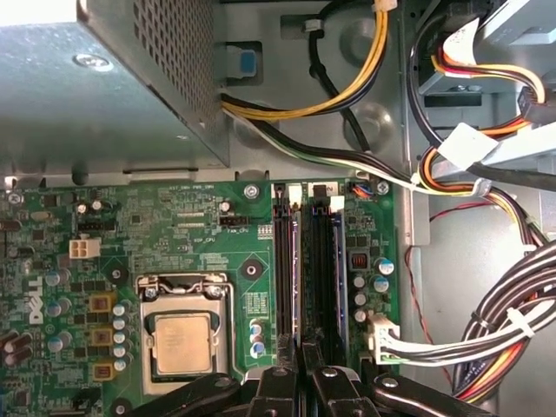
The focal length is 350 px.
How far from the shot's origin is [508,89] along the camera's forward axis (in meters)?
0.193

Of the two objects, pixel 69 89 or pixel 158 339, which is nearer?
pixel 69 89

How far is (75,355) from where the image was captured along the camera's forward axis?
19.0 centimetres

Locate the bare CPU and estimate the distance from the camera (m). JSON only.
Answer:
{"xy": [181, 339], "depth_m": 0.185}

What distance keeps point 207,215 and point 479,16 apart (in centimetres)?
15.3

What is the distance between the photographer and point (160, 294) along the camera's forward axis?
0.188 m

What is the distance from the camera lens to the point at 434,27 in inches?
5.62

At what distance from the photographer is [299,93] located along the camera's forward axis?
205mm

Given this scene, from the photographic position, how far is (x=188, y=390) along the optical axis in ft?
0.307

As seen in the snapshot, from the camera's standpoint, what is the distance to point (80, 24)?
52mm

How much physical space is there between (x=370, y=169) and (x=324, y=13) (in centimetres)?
10.0

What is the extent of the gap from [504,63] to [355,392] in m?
0.157

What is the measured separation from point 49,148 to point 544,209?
210 mm

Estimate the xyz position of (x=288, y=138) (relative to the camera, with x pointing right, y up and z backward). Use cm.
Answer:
(0.6, 4.0, -18.5)

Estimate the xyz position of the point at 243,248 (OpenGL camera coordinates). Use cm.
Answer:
(-1.8, -2.0, -19.2)

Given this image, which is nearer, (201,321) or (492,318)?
(492,318)

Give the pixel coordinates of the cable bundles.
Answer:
[486, 339]

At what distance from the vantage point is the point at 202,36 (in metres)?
0.139

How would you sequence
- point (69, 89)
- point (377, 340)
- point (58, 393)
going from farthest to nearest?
point (58, 393), point (377, 340), point (69, 89)
